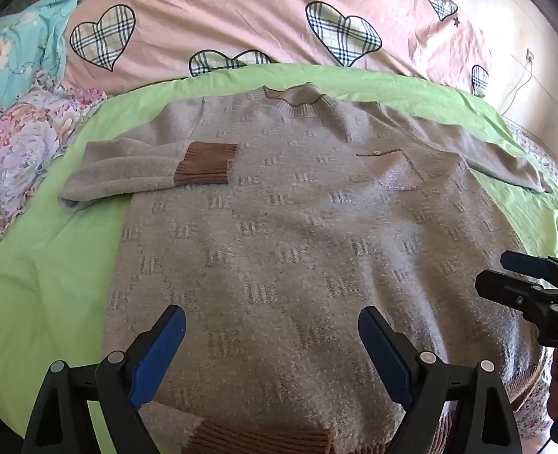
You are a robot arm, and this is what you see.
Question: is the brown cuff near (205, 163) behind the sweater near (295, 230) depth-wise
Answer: Yes.

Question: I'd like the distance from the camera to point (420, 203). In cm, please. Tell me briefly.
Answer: Point (420, 203) lies at roughly 25.5 cm from the camera.

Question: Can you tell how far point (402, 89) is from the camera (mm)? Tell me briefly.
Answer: The camera sees point (402, 89) at a depth of 487 mm.

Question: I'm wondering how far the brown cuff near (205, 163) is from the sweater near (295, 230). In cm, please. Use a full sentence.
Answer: The actual distance between the sweater near (295, 230) and the brown cuff near (205, 163) is close to 13.8 cm.

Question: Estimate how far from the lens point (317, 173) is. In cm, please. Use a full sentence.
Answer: The estimated depth of point (317, 173) from the camera is 28.0 cm.

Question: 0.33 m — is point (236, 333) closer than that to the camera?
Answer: Yes.

